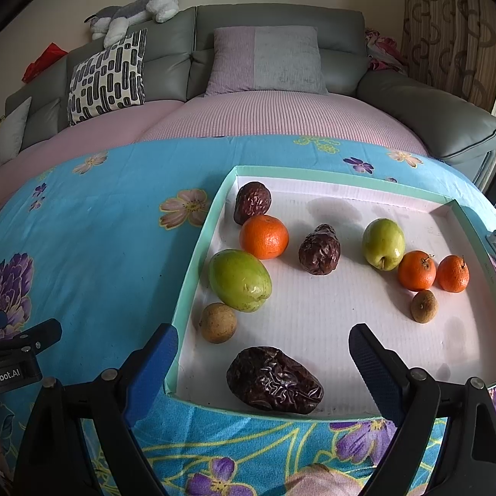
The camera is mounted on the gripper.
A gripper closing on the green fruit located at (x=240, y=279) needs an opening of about 4.6 centimeters.
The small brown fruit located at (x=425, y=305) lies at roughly 14.7 centimeters from the camera.
